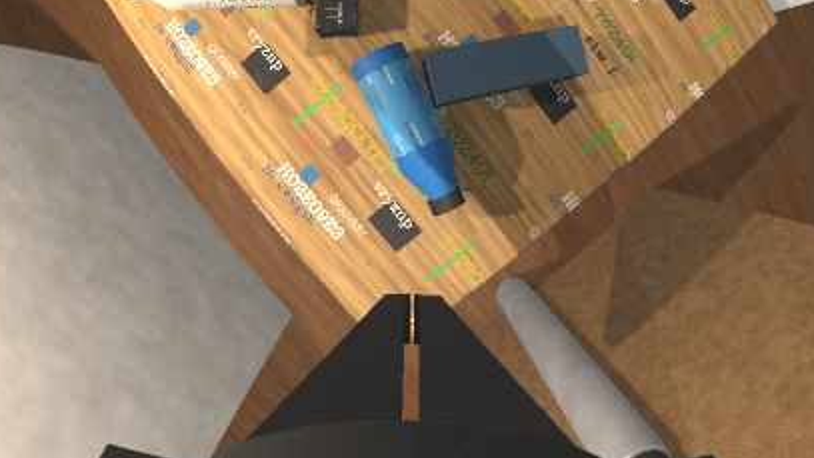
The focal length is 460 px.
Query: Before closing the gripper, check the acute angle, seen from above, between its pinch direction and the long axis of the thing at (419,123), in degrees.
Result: around 63°
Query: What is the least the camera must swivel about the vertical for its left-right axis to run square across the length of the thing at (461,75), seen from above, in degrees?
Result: around 80°
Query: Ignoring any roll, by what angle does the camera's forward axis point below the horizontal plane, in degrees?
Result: around 79°
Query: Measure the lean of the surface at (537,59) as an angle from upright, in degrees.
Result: around 90°
